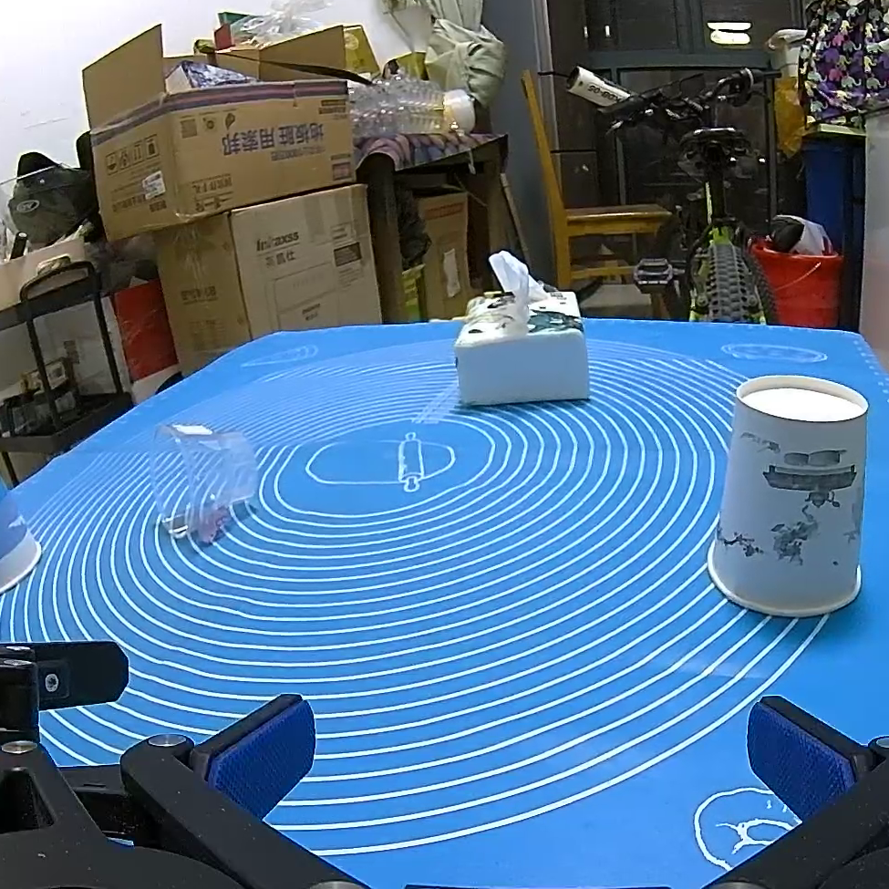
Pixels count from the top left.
The bicycle at (718, 289): which way does the white tissue box at (521, 350) have to move to get there, right or left? right
Does the white tissue box at (521, 350) measure more than 42 mm in width? Reply YES or NO. YES.
From the camera's point of view, does the bicycle at (718, 289) need to move closer or farther to get to the white tissue box at (521, 350)? closer
